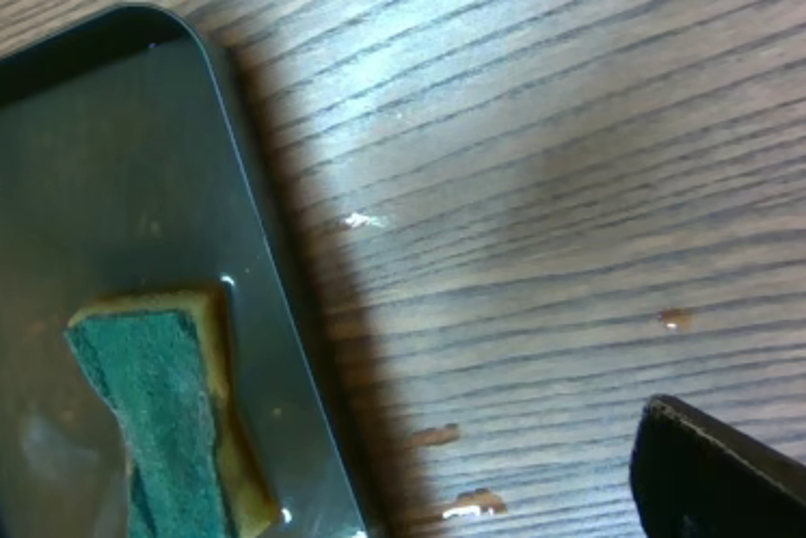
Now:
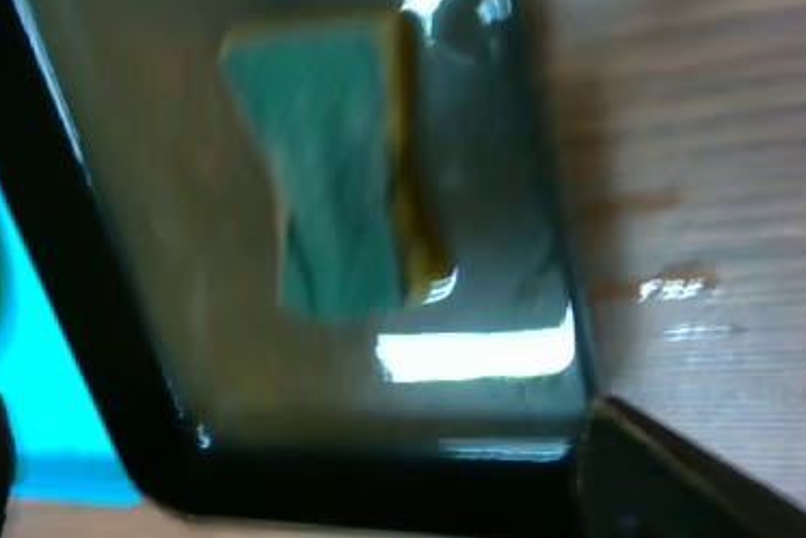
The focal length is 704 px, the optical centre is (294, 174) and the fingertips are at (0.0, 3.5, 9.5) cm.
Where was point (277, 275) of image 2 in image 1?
[125, 524]
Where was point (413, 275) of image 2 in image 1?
[242, 518]
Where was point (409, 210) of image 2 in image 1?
[238, 457]
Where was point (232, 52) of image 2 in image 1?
[77, 324]
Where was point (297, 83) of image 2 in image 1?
[130, 348]
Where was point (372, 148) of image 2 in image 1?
[198, 403]
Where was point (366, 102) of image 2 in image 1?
[190, 363]
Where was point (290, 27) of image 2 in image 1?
[124, 303]
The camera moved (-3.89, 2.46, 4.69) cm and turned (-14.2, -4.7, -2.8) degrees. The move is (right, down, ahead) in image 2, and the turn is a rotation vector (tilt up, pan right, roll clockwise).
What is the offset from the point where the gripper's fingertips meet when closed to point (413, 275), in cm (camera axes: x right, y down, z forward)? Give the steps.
In image 1: (242, 518)
Lens distortion: small
Without the rotation = (242, 518) rotated by (14.2, 4.7, 2.8) degrees = (291, 320)
Parallax in x = 291 - 413 = -122 px
Pixels from centre = 291 - 294 = -3 px
Depth = (focal length × move right - pixels from centre × move ahead) / parallax = (704 × (-3.89) - (-3) × 4.69) / (-122) = (-2738.56 - (-14.07)) / (-122) = -2724.49 / (-122) = 22.3 cm
Right of the camera = (x - centre x) × depth / focal length = (413 - 294) × 22.3 / 704 = 3.8 cm
Down from the camera = (y - centre y) × depth / focal length = (275 - 174) × 22.3 / 704 = 3.2 cm
Offset = (right, down, depth) - fingertips = (3.8, 3.2, 22.3) - (0.0, 3.5, 9.5) = (3.8, -0.3, 12.8) cm
Between the fingers? no
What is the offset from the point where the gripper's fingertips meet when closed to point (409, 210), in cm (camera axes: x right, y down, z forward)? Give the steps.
In image 1: (238, 457)
Lens distortion: small
Without the rotation = (238, 457) rotated by (14.2, 4.7, 2.8) degrees = (289, 267)
Parallax in x = 289 - 409 = -120 px
Pixels from centre = 289 - 294 = -5 px
Depth = (focal length × move right - pixels from centre × move ahead) / parallax = (704 × (-3.89) - (-5) × 4.69) / (-120) = (-2738.56 - (-23.45)) / (-120) = -2715.11 / (-120) = 22.6 cm
Right of the camera = (x - centre x) × depth / focal length = (409 - 294) × 22.6 / 704 = 3.7 cm
Down from the camera = (y - centre y) × depth / focal length = (210 - 174) × 22.6 / 704 = 1.2 cm
Offset = (right, down, depth) - fingertips = (3.7, 1.2, 22.6) - (0.0, 3.5, 9.5) = (3.7, -2.3, 13.1) cm
Between the fingers? no
